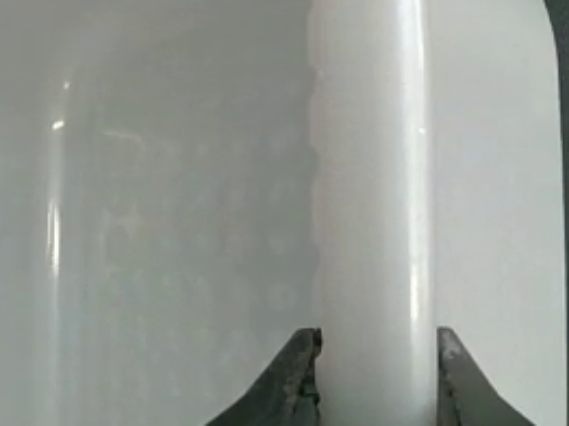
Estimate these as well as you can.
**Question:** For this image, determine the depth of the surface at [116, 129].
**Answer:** approximately 34.1 cm

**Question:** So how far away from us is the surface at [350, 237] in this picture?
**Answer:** approximately 11.6 cm

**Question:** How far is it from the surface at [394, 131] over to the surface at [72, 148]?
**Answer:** approximately 25.2 cm

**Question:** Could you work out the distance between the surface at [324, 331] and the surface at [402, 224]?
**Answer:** approximately 1.8 cm

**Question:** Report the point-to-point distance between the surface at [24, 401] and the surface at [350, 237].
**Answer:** approximately 26.3 cm

